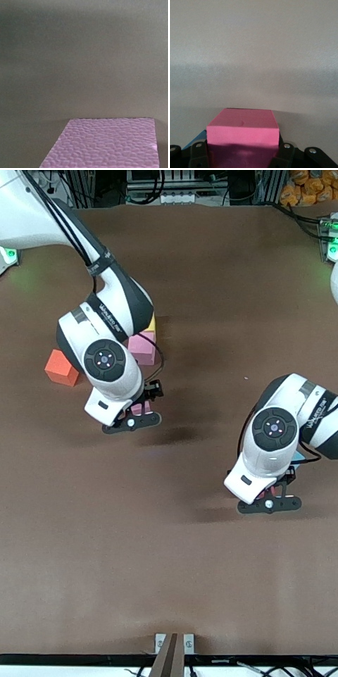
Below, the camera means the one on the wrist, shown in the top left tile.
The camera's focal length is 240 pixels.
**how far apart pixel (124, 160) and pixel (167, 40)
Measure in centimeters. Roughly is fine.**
Best guess: 8 centimeters.

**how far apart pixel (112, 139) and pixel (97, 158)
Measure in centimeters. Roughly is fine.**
Best guess: 2 centimeters.

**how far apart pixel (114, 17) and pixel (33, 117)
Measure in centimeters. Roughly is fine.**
Best guess: 9 centimeters.

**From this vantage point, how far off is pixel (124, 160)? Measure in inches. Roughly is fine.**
Its depth is about 5 inches.

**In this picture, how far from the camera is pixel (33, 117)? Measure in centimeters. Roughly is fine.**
Estimated at 18 centimeters.

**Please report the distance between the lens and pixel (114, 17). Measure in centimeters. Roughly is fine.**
Close to 15 centimeters.

